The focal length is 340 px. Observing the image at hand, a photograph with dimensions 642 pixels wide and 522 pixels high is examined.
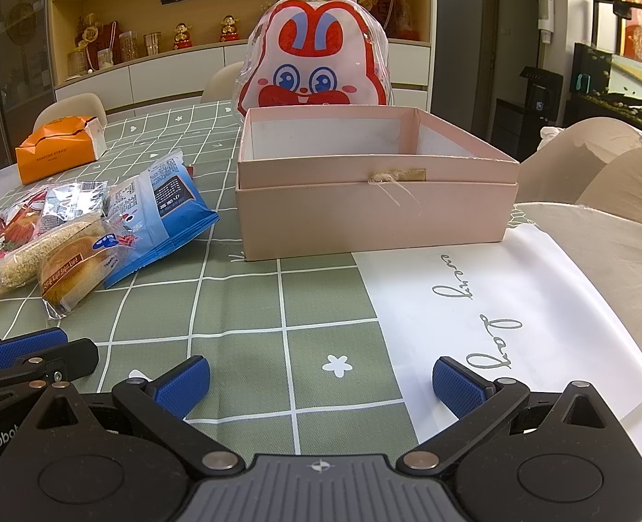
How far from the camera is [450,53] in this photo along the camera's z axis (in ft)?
8.392

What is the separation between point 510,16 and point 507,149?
4.870 ft

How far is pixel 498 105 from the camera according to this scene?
191.5 centimetres

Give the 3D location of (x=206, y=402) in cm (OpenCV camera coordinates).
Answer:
(-5.1, 6.3, 13.7)

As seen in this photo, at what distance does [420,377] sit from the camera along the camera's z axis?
15.0cm

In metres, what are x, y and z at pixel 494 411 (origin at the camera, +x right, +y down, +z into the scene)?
(0.042, 0.036, 0.070)

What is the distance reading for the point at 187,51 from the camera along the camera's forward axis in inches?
44.61

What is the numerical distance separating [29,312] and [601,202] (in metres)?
0.739

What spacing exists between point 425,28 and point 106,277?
1528 mm

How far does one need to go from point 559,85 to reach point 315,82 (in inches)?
82.12

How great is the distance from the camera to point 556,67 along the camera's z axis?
5.071 ft

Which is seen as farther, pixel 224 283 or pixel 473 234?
pixel 473 234

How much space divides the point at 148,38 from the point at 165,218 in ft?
5.237

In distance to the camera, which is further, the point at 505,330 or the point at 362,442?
the point at 505,330

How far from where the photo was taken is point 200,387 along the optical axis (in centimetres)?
12.0

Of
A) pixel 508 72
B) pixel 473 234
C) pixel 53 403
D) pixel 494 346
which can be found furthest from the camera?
pixel 508 72

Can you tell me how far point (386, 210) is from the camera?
8.57 inches

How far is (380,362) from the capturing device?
15.8 centimetres

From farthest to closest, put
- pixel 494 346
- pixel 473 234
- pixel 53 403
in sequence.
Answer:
pixel 473 234 → pixel 494 346 → pixel 53 403

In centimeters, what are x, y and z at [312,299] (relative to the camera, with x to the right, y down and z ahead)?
(-0.5, 2.2, 19.3)

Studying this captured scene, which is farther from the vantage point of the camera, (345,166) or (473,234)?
(473,234)

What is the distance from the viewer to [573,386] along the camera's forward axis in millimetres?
72

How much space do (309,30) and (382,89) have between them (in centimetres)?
12.6
